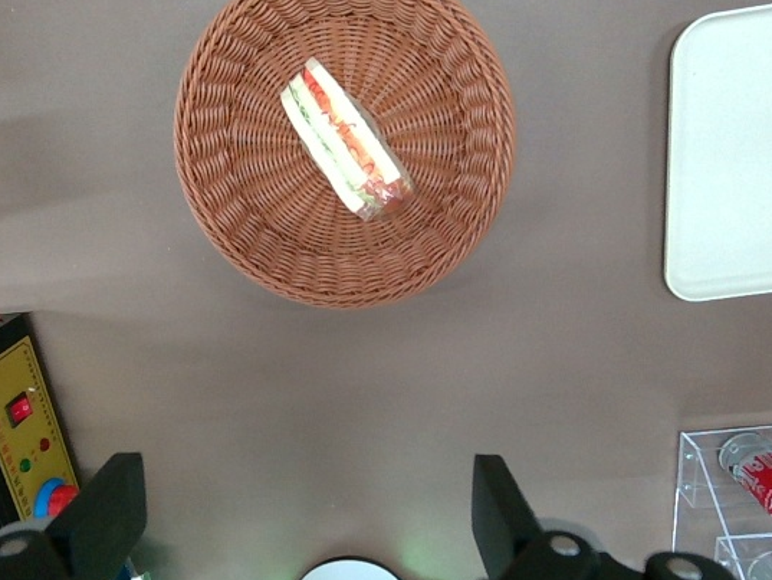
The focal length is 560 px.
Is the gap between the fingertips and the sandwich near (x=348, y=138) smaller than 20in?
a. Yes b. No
a
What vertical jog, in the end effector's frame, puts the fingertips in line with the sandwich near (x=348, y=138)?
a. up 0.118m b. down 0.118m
a
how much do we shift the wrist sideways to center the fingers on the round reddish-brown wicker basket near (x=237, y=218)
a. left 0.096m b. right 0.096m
a
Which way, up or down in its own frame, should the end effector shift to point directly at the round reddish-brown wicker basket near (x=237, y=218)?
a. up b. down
a
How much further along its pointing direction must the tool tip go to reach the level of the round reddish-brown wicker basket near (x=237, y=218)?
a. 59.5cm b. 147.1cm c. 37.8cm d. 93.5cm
c
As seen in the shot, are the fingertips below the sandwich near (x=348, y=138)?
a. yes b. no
a
